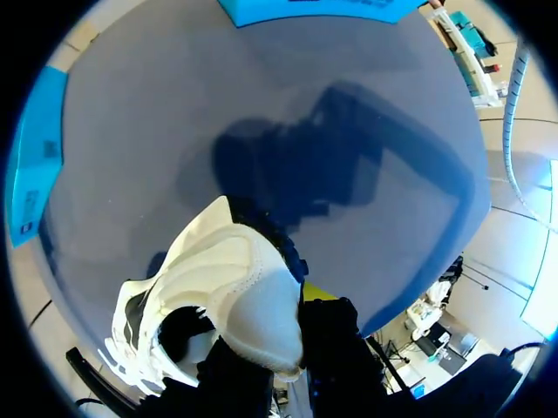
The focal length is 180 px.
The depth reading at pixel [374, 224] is 10 in.
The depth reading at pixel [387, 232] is 11 in.
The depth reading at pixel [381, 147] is 9 in.
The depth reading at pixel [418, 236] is 12 in.
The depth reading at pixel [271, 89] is 8 in.
